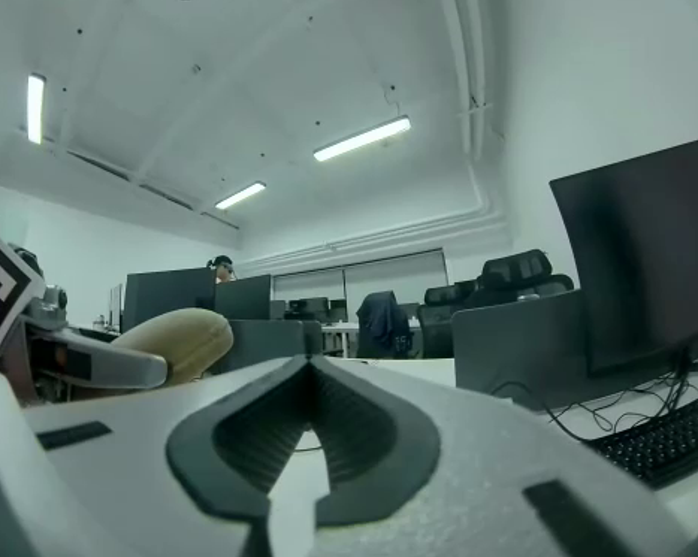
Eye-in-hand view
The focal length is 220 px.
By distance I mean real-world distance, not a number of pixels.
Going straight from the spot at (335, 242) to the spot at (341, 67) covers 233 cm.
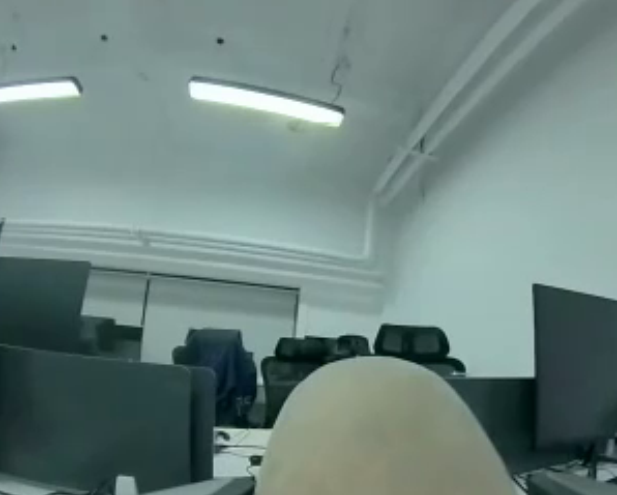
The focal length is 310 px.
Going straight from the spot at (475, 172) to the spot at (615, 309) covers 183 cm.
